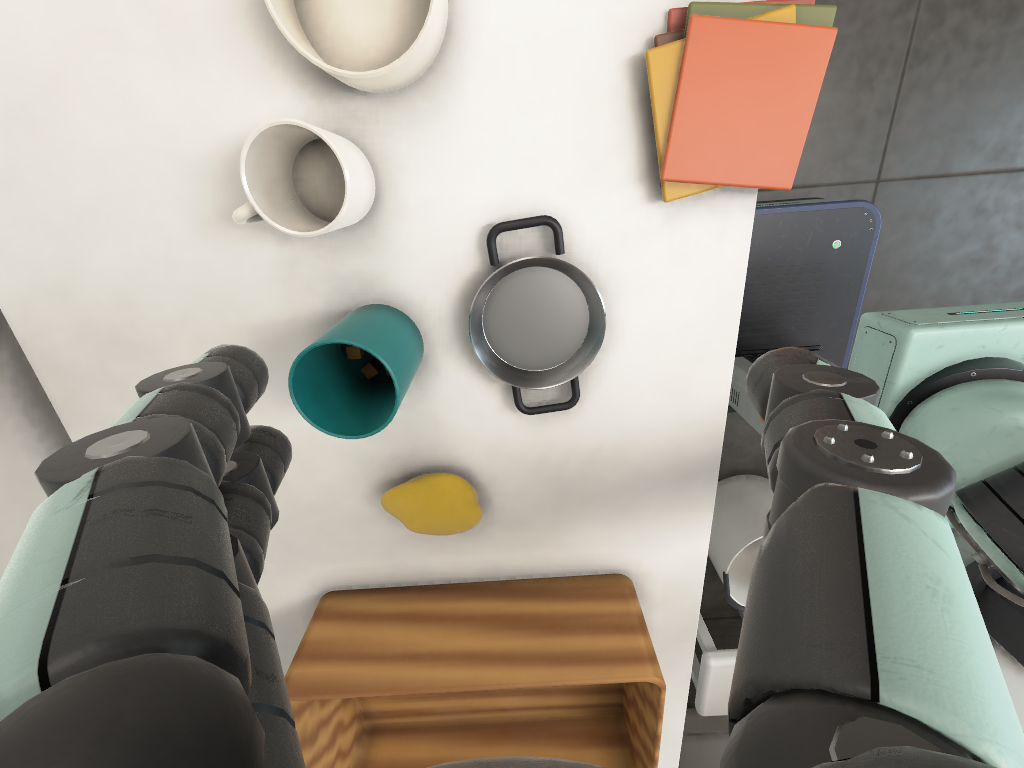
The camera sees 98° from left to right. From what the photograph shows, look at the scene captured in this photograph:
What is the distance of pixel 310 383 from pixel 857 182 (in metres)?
1.611

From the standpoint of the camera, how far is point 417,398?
1.813 feet

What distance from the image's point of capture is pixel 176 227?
470 mm

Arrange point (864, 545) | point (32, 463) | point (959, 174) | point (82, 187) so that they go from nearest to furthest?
1. point (864, 545)
2. point (82, 187)
3. point (32, 463)
4. point (959, 174)

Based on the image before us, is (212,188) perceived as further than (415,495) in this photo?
No

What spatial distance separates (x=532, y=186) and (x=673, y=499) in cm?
44.6

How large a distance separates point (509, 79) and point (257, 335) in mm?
386

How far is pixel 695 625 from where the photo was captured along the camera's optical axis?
0.720 metres

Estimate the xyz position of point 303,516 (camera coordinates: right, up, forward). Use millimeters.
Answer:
(-292, -185, 624)

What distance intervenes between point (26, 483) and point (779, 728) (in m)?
0.801

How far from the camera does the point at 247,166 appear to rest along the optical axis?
37.1cm

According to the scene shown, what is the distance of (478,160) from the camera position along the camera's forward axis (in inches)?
17.62

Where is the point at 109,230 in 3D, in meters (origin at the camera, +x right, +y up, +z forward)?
(-0.425, 0.162, 0.471)

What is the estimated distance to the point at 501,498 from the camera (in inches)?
24.22

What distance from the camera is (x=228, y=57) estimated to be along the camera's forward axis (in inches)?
16.20

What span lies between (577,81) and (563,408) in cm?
33.5

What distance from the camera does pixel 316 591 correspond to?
68.2cm

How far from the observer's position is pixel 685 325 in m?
0.519

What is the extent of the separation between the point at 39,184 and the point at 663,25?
2.070 feet

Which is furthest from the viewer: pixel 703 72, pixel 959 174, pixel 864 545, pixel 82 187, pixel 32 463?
pixel 959 174

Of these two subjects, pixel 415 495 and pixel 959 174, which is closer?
pixel 415 495

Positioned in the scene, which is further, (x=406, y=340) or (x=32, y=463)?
(x=32, y=463)

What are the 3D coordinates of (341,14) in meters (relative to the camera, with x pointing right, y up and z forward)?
(-0.151, 0.328, 0.396)
